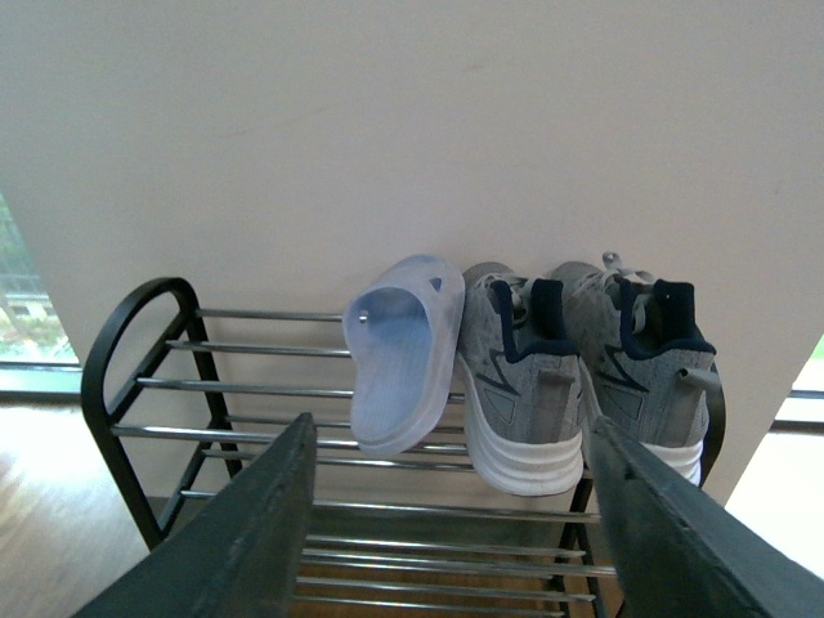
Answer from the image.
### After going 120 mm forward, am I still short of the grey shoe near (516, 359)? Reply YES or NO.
YES

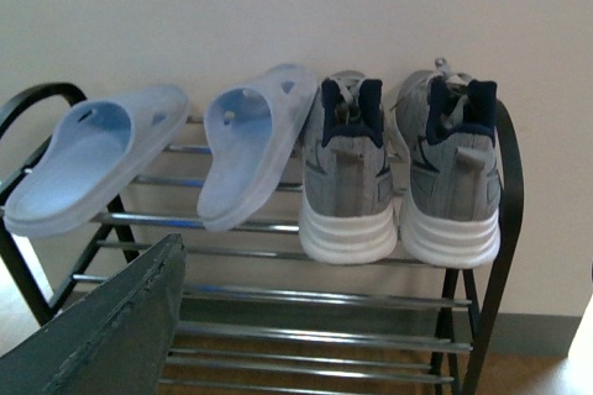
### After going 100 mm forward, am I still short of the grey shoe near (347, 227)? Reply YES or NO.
YES

